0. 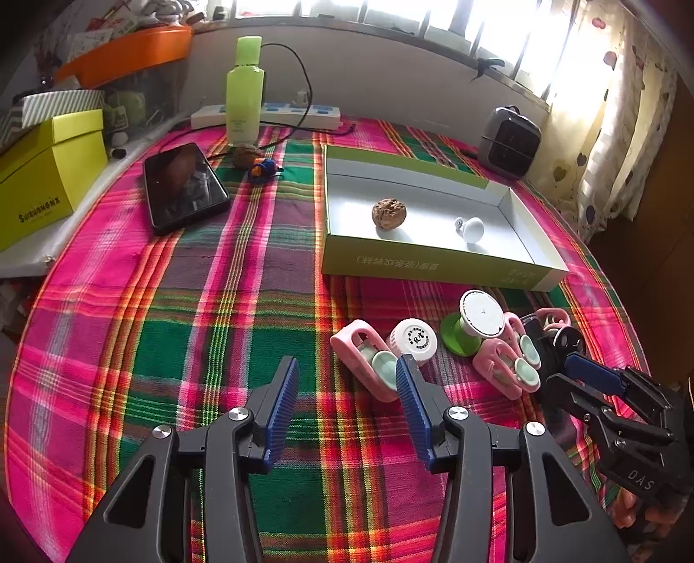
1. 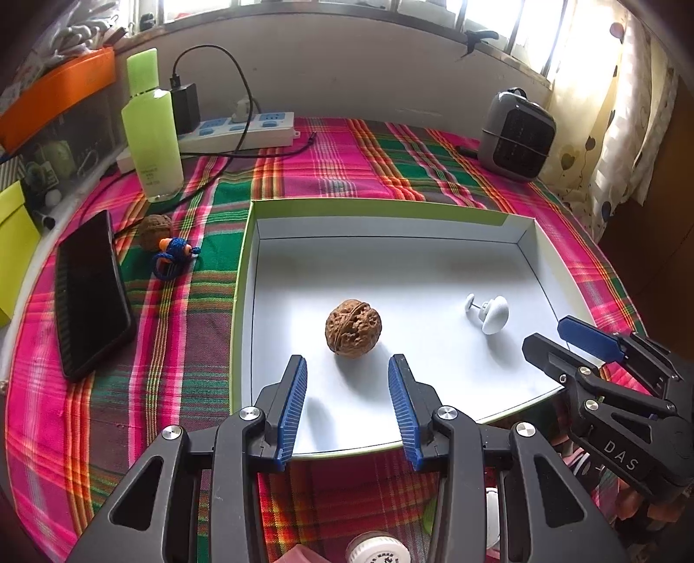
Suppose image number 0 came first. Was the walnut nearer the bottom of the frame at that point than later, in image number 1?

no

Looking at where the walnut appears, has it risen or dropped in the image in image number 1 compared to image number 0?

dropped

